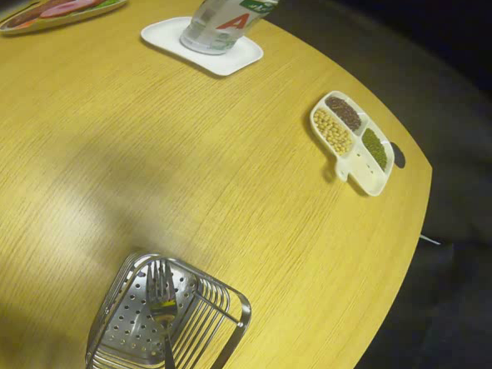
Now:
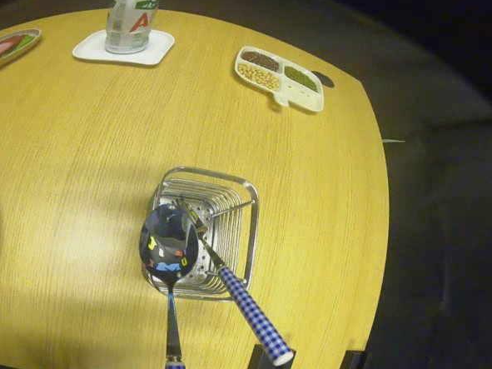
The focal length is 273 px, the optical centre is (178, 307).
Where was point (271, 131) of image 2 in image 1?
[310, 204]
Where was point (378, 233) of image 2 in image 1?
[360, 343]
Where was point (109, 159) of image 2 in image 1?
[107, 179]
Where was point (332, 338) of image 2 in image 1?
out of view
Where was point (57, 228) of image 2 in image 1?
[16, 245]
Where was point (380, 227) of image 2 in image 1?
[365, 338]
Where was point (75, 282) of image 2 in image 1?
[14, 312]
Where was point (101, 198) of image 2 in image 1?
[75, 226]
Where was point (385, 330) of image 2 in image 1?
out of view
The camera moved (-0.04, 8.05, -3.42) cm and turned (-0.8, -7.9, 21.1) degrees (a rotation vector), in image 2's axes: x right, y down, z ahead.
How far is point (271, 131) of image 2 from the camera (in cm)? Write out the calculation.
Match in image 1: (310, 204)
Lens distortion: too large to triangulate
Depth by eye ≈ 26.6 cm
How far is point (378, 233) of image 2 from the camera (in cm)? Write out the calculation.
Match in image 1: (360, 343)
Lens distortion: too large to triangulate
Depth by eye ≈ 32.3 cm
